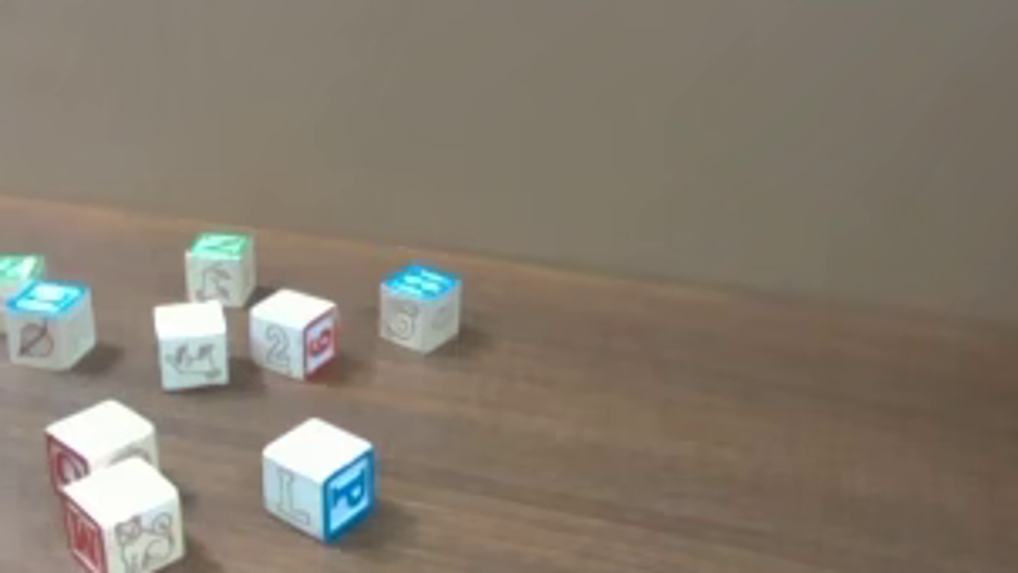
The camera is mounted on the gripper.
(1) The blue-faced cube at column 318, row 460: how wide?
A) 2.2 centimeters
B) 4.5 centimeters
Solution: B
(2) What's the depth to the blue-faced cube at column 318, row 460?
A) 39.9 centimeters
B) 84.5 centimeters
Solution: A
